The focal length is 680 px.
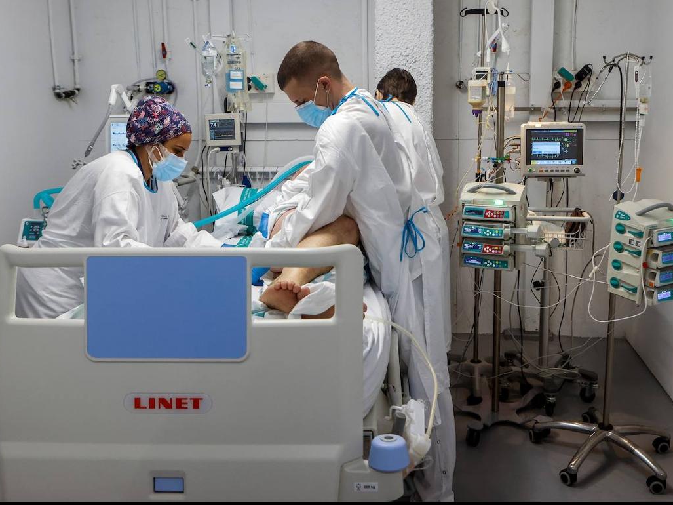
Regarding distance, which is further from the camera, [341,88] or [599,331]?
[599,331]

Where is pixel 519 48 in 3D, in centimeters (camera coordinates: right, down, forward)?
(106, -118, 395)

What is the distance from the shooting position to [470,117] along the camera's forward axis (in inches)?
159

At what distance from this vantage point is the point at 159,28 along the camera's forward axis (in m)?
4.08

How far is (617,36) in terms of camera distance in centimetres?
386

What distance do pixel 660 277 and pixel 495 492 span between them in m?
0.93

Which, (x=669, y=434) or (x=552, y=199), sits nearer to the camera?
(x=669, y=434)

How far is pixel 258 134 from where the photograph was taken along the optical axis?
4.11 m

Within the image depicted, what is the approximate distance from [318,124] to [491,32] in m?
1.87

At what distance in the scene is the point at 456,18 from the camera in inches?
157

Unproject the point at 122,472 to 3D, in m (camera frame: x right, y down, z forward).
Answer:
(-0.45, 0.47, 1.45)

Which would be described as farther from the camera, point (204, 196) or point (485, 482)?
point (204, 196)

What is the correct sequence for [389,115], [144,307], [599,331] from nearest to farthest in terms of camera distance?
[144,307]
[389,115]
[599,331]

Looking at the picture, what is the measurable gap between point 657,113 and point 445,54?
1230mm

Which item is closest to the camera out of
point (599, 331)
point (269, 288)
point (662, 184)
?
point (269, 288)

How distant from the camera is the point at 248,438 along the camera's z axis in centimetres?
145

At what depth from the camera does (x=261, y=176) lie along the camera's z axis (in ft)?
13.6

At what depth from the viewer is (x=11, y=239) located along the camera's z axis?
356 cm

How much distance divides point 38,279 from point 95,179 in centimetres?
43

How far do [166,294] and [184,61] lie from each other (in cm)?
298

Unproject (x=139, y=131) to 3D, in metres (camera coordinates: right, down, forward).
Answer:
(-0.71, -0.43, 2.45)

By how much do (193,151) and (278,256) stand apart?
294cm

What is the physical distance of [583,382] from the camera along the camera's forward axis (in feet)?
10.5
